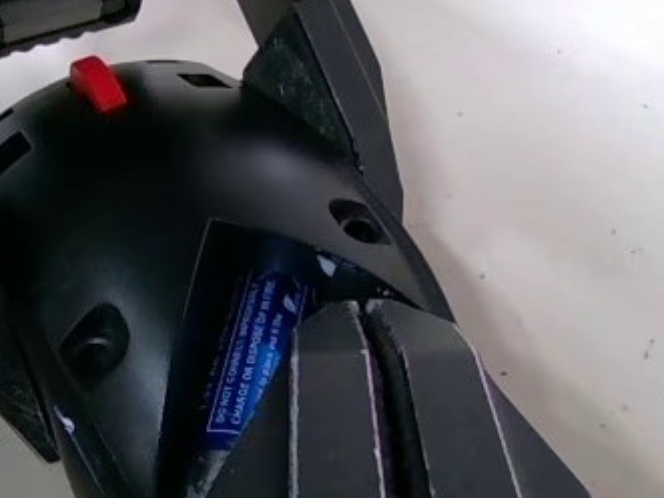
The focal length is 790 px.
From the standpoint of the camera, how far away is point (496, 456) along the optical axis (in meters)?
0.066

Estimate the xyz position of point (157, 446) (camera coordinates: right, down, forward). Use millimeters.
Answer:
(-20, 22, 88)

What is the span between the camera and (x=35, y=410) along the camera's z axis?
0.315 ft

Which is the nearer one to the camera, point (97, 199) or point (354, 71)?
point (97, 199)

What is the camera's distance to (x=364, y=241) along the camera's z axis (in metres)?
0.116

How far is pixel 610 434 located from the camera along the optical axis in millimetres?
116

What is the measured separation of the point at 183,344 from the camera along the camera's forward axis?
94 mm

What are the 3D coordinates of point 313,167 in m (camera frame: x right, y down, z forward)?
(-0.003, -0.012, 0.118)

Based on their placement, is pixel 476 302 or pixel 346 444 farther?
pixel 476 302

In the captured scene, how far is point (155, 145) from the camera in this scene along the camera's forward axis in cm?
11.2

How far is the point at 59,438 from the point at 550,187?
0.097m

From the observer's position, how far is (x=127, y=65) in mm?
132

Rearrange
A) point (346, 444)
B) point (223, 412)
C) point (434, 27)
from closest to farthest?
point (346, 444) → point (223, 412) → point (434, 27)

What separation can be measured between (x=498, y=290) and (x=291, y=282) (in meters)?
0.043

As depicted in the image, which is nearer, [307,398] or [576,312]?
[307,398]

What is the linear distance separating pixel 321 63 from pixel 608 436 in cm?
7.1

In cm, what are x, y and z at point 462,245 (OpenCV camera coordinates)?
(2.2, 0.0, 13.9)

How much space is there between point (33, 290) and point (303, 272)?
36mm

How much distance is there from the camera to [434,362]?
3.12 inches

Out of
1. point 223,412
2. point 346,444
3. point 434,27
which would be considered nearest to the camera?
point 346,444

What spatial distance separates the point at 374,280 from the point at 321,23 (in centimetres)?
4.6

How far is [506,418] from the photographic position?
0.236ft

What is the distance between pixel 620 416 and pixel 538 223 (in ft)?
0.126
